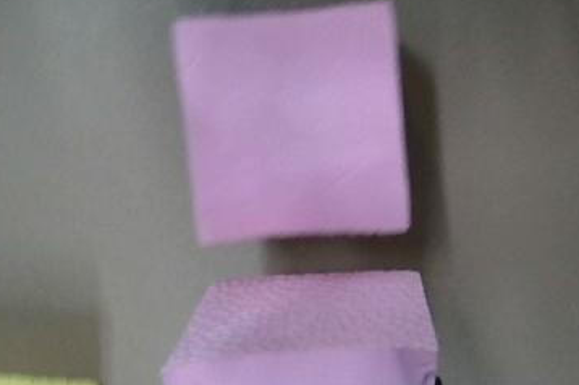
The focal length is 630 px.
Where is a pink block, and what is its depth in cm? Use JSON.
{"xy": [288, 94], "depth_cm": 17.1}
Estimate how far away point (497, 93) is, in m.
0.226
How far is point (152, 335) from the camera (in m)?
0.239
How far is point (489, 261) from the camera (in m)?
0.233
